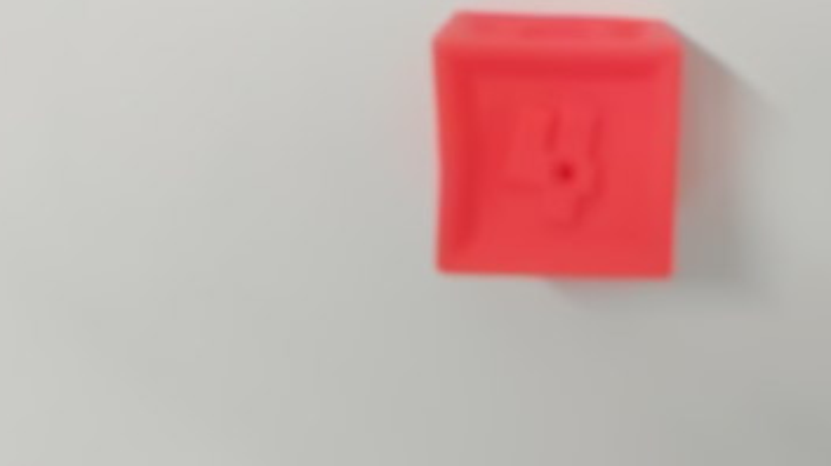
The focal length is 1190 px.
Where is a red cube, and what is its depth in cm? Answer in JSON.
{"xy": [559, 109], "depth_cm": 26.0}
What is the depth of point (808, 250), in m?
0.316
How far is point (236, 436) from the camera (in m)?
0.329
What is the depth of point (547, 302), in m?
0.319
